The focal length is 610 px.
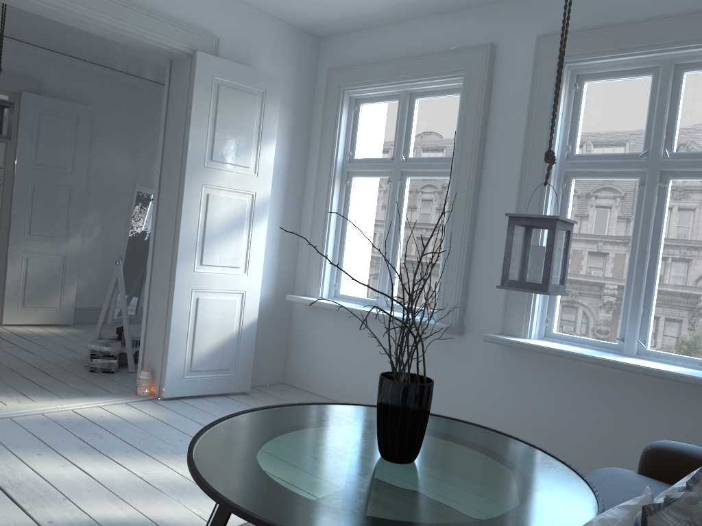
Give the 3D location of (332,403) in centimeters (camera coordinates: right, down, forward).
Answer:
(-8, 55, 259)

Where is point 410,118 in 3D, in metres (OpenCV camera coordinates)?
(0.42, -1.11, 4.32)

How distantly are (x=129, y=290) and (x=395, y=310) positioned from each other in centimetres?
228

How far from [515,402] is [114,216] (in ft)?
16.8

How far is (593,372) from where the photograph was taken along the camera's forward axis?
3.35 metres

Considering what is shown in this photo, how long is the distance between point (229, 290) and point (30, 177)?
315cm

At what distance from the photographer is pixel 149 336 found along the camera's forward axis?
14.0 feet

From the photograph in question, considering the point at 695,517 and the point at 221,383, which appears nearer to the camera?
the point at 695,517

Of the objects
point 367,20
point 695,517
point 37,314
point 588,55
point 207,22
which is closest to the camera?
point 695,517

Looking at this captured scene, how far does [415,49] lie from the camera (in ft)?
13.9

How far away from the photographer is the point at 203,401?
4.22 metres

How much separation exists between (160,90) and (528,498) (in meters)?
6.61

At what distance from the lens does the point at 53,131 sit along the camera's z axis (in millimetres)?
6212

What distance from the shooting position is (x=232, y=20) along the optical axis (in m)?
4.25

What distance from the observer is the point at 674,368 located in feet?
9.89

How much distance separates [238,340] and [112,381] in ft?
3.24

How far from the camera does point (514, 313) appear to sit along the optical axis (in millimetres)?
3605

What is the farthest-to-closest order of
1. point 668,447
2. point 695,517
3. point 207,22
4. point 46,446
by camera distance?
point 207,22 → point 46,446 → point 668,447 → point 695,517

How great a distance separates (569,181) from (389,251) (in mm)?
1351

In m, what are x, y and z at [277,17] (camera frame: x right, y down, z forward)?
(-0.55, -1.91, 4.53)

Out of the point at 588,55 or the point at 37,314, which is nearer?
the point at 588,55

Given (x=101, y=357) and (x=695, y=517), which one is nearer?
(x=695, y=517)

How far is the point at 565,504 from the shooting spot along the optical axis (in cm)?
176
